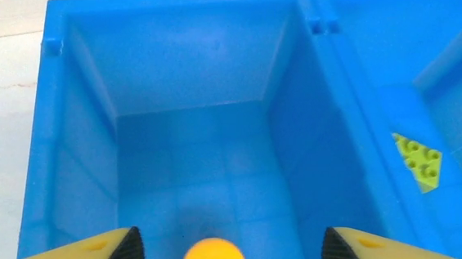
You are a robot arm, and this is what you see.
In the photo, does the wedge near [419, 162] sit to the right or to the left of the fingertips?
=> right
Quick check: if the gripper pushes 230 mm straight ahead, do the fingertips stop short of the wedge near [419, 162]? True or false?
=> false
